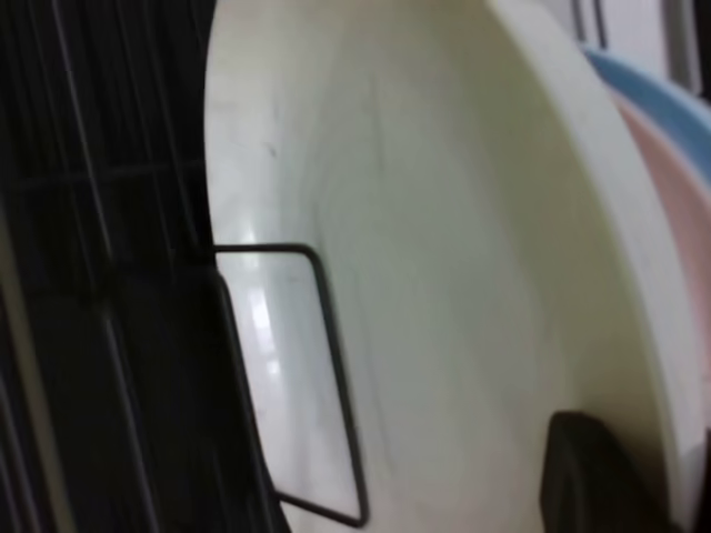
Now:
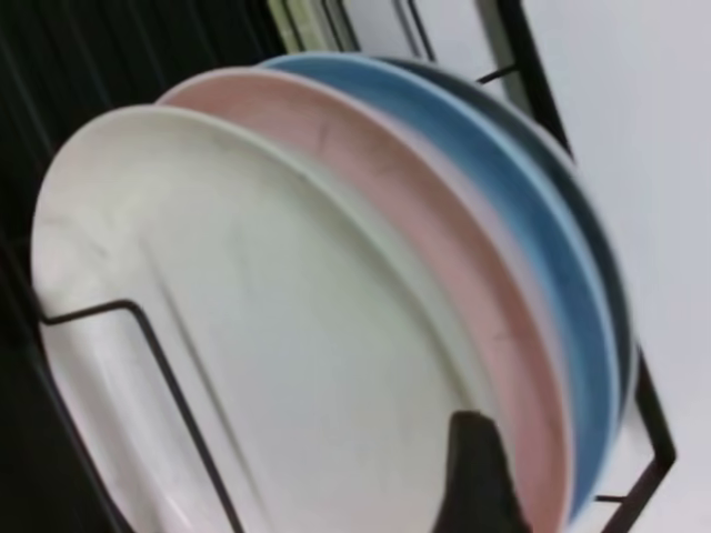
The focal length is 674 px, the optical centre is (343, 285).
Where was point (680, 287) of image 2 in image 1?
out of view
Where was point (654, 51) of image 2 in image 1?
out of view
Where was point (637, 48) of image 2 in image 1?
out of view
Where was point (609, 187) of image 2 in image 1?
out of view
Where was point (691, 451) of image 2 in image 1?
out of view
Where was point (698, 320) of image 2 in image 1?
out of view
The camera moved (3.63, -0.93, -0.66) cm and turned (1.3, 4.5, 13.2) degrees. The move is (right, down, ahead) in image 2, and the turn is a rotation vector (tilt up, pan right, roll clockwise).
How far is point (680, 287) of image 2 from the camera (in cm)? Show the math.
Match in image 1: out of view, so can't triangulate
Depth by eye: about 31.5 cm
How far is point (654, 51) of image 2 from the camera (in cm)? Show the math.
Match in image 1: out of view, so can't triangulate
Depth by eye: about 28.6 cm
